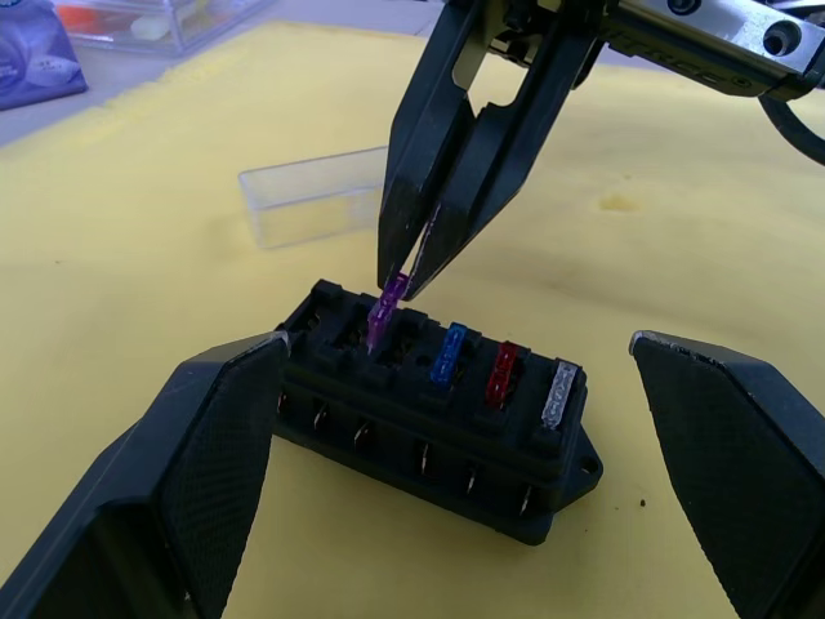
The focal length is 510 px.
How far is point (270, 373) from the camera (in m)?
0.089
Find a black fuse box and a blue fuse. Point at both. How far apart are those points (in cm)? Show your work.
Black fuse box: at (365, 409), depth ≈ 13.1 cm
Blue fuse: at (442, 370), depth ≈ 12.8 cm
Offset in the image plane ≈ 2.2 cm
Depth offset = 13.1 - 12.8 = 0.3 cm
Total distance = √(offset in the image plane² + depth offset²) = √(2.2² + 0.3²) = 2.2 cm
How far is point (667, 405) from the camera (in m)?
0.089
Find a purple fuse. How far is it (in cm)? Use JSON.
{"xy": [382, 310], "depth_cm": 13.3}
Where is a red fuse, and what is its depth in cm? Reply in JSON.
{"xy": [503, 370], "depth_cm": 12.9}
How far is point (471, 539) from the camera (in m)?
0.133
